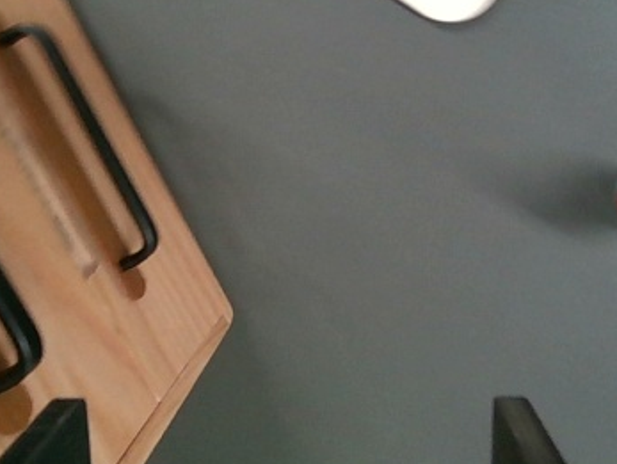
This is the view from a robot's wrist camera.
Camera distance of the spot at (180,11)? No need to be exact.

About 53 centimetres

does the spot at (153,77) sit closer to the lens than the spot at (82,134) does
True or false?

False

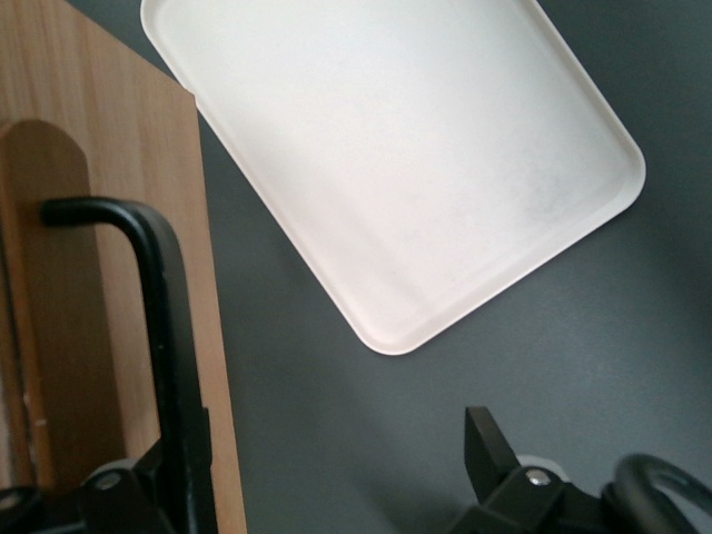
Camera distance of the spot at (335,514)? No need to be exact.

About 40 centimetres

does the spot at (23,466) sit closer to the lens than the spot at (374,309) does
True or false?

True

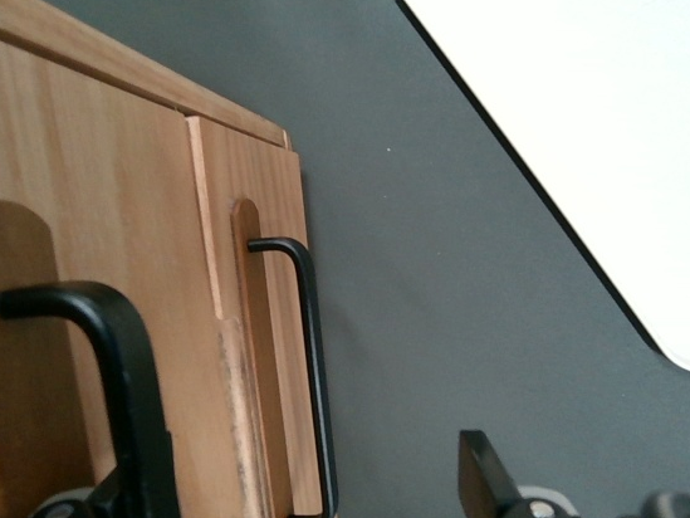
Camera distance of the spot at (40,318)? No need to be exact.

About 12 centimetres

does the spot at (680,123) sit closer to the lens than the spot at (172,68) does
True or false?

True

